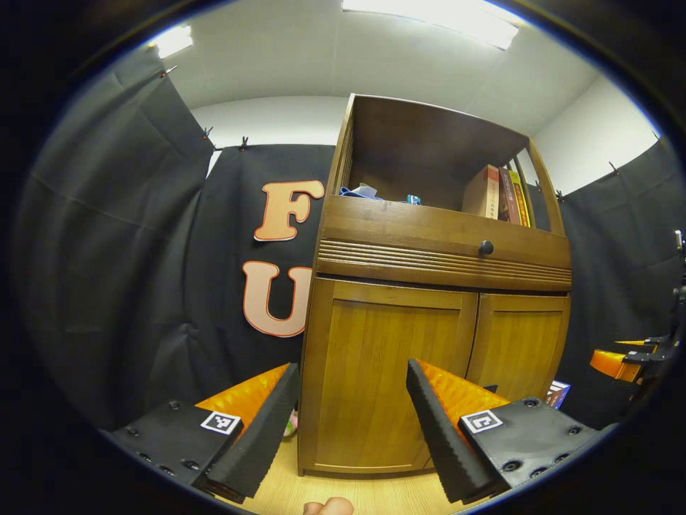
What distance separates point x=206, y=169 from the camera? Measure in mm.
About 939 mm.

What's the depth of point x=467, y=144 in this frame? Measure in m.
About 0.62 m.

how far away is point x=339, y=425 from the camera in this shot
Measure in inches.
About 12 in.

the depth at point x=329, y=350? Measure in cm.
About 32 cm.

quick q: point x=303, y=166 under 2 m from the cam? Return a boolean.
True

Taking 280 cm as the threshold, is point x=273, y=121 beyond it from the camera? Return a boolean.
False

